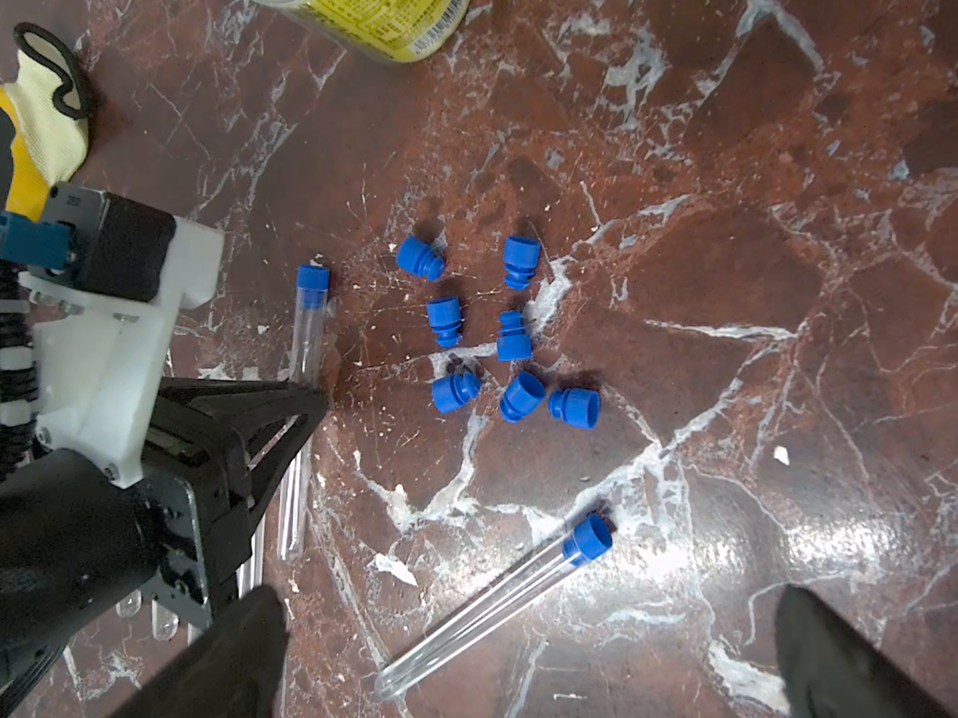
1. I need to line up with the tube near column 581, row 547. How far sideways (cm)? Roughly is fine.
Estimate: 2 centimetres right.
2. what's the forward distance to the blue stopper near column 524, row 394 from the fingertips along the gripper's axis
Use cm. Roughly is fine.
13 centimetres more.
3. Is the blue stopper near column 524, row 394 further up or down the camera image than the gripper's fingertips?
In the camera image, the blue stopper near column 524, row 394 appears further up.
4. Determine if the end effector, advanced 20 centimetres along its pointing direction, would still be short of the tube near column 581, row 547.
No
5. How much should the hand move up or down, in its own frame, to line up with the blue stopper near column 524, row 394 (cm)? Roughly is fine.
Move the gripper 5 centimetres down.
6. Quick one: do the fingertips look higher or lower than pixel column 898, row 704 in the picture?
The fingertips are higher in the picture.
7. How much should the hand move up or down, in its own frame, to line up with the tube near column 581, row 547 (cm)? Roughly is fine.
It's 10 centimetres down.
